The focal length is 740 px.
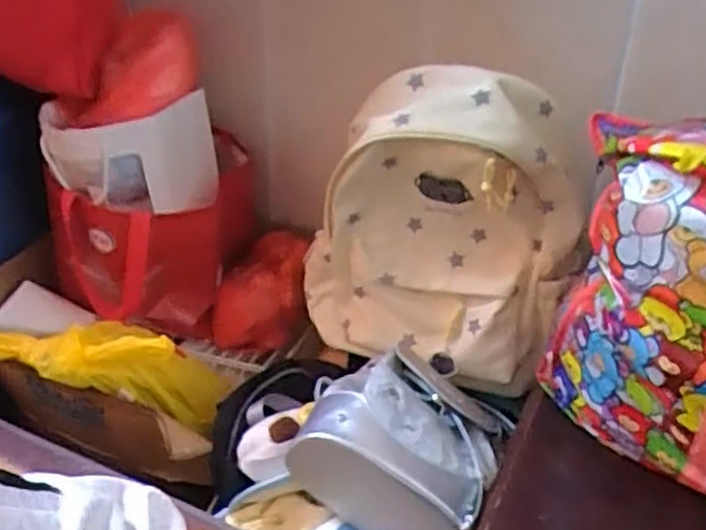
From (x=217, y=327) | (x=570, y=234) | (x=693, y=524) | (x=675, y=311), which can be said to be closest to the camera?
(x=675, y=311)

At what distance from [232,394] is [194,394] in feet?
0.150

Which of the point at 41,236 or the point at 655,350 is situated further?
the point at 41,236

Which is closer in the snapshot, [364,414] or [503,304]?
[364,414]

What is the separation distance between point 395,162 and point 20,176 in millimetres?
503

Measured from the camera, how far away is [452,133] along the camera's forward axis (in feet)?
2.503

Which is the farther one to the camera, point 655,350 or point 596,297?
point 596,297

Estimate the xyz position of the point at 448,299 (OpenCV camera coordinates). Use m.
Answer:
(0.115, 0.042, 0.884)

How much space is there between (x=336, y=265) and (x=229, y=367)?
0.209m

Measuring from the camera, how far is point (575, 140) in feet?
2.730

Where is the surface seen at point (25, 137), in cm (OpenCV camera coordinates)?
(-40.6, -15.8, 91.6)

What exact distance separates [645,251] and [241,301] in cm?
54.7

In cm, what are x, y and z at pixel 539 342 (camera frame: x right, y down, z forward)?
(22.5, 9.3, 89.2)

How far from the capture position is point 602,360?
687 mm

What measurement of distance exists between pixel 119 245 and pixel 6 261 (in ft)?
0.691

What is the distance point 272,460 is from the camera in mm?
783

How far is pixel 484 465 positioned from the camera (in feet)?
2.572

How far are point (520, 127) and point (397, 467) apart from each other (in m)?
0.383

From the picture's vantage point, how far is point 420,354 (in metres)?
0.914

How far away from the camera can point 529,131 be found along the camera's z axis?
81.1 centimetres

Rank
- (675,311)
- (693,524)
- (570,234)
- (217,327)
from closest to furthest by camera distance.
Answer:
(675,311) → (693,524) → (570,234) → (217,327)

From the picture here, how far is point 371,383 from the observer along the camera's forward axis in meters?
0.767

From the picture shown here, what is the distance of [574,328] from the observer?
28.27 inches
